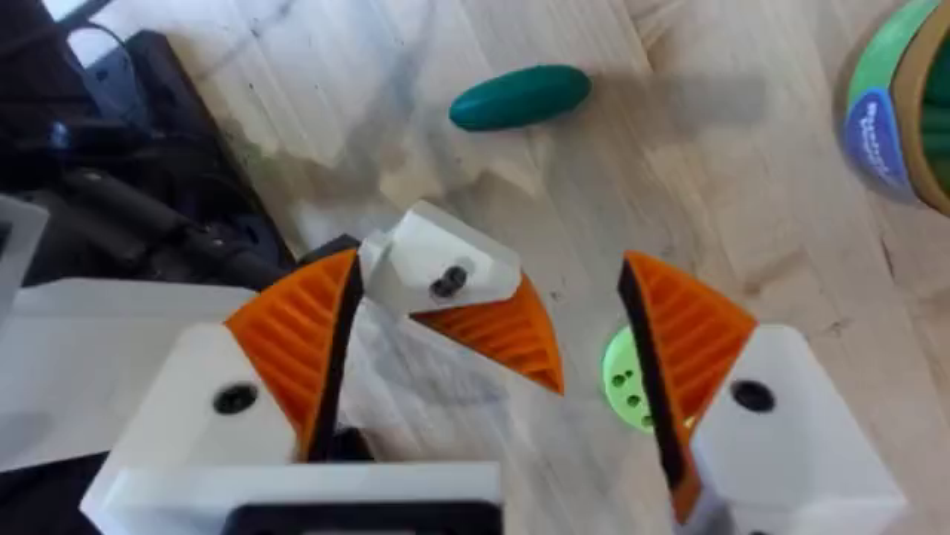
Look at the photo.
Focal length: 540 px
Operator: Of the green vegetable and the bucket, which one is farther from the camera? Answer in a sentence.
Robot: The green vegetable is further.
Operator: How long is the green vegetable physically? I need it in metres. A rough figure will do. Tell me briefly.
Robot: Around 0.09 meters long.
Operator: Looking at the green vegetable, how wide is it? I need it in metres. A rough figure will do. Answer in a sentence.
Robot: My estimate is 0.03 meters.
